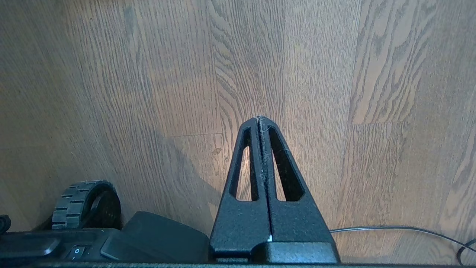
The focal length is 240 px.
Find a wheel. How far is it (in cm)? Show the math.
Position in the image: (88, 205)
Endpoints: (56, 205), (119, 204)
Apparent span = √((119 - 56)² + (205 - 204)²) = 63 px
Physical span ≈ 12.1 cm
Depth = focal length · physical span / apparent span = 240 · 12.1 / 63 = 46.1 cm
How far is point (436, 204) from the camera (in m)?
0.541
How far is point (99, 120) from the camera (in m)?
0.475
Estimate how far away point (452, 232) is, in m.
0.577
